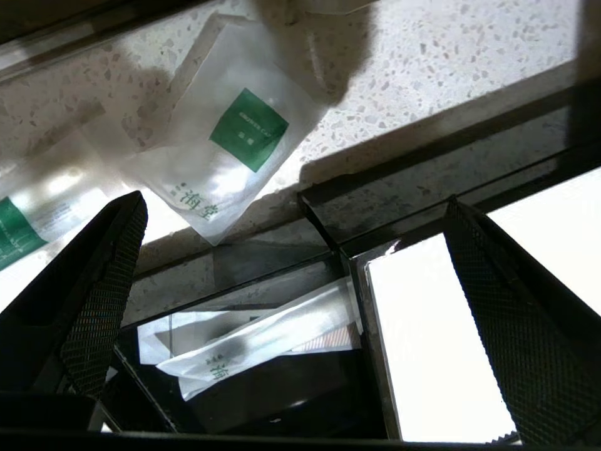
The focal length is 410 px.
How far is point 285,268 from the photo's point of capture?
0.685 feet

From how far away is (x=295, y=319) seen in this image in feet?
0.732

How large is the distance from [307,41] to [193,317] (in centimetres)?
14.7

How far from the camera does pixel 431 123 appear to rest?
0.231 metres

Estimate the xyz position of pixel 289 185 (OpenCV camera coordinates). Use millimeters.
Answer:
(-6, -21, 219)

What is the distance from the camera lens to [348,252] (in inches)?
6.84

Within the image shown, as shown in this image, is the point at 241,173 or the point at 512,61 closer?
the point at 241,173

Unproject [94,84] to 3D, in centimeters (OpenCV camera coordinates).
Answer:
(-8.7, -6.0, 16.7)

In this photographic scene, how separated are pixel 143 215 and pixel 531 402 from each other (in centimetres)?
12.0

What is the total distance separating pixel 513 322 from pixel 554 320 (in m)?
0.012

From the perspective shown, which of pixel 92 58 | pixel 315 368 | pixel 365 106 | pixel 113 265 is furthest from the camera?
pixel 315 368

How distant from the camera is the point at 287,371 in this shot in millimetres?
283

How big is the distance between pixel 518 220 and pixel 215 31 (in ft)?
0.517

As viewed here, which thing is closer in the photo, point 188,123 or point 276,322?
point 188,123

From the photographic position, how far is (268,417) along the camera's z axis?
11.90 inches

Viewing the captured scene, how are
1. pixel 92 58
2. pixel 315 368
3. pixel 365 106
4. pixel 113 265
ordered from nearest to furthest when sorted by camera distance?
pixel 113 265
pixel 92 58
pixel 365 106
pixel 315 368

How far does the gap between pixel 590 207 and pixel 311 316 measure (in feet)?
0.481

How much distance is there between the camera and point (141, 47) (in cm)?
16.6

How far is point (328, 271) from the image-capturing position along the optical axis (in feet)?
0.716

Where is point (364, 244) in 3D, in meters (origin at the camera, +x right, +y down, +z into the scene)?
(0.026, 0.008, 0.175)

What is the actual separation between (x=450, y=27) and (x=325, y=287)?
0.143 metres

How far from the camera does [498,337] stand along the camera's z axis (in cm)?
11.5

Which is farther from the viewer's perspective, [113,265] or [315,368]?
[315,368]
